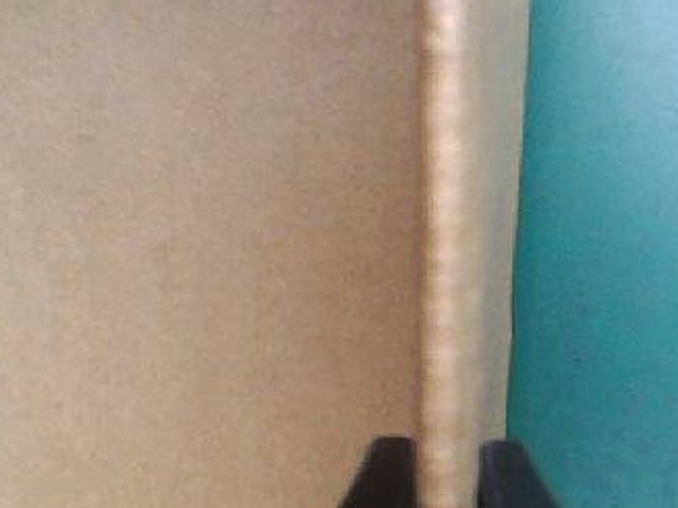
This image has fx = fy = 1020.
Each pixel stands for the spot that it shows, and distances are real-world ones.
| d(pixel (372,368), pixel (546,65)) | 7 centimetres. |
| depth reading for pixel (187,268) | 19 centimetres. |
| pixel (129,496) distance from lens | 20 centimetres. |
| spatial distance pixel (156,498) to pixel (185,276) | 5 centimetres. |
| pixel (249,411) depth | 19 centimetres. |
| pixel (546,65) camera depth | 19 centimetres. |
